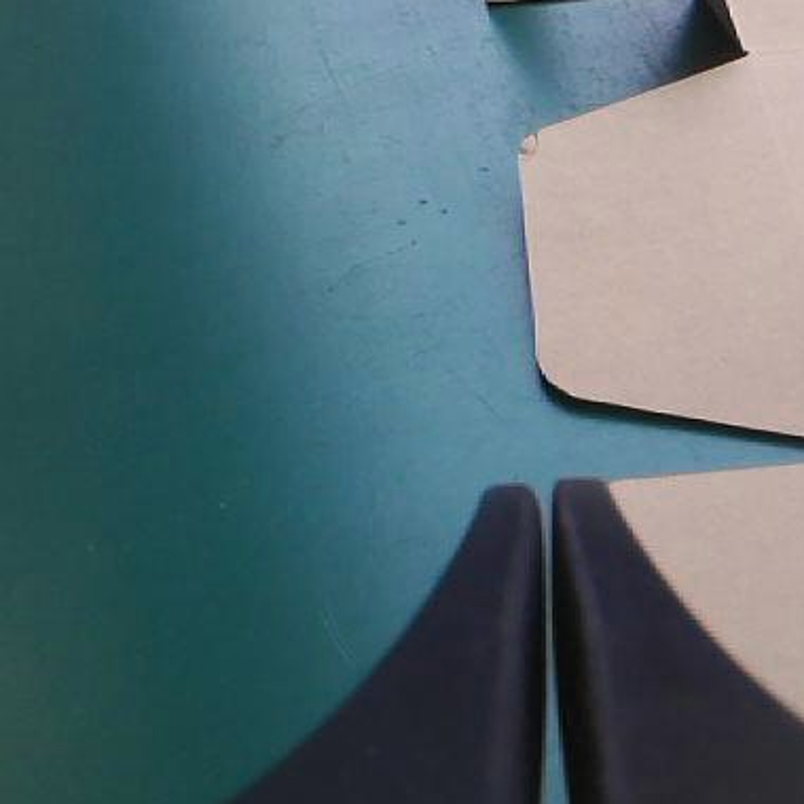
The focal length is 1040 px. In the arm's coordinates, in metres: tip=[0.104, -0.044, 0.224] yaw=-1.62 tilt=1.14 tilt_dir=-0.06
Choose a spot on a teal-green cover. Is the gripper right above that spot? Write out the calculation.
Teal-green cover: pixel (138, 252)
Where the gripper would land: below the image
Error right in the image ≈ -0.148 m
Error up in the image ≈ 0.231 m
Image right, in the arm's axes = (cos(yaw), sin(yaw)) = (cos(-1.62), sin(-1.62)) = (-0.049, -0.999)
Image up, in the arm's axes = (-sin(yaw), cos(yaw)) = (0.999, -0.049)
Move = error right * image right + error up * image up = -0.148 * (-0.049, -0.999) + 0.231 * (0.999, -0.049) = (0.238, 0.137) m
Target = tip + move = (0.104, -0.044) + (0.238, 0.137) = (0.342, 0.093) m
Distance to move = sqrt(0.238^2 + 0.137^2) = 0.275 m
Lined up (within 0.02 m)? 0.275 >= 0.02, so no
